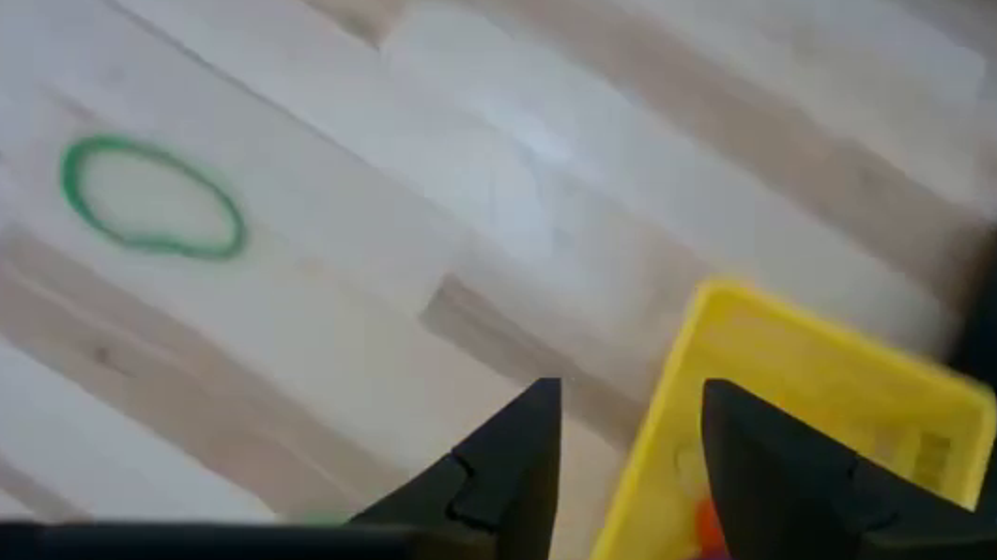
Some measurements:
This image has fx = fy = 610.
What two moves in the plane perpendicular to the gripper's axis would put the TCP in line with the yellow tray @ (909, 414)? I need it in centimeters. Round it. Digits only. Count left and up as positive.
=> -12, -7
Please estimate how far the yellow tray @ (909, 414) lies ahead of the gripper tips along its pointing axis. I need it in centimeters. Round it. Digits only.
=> 11
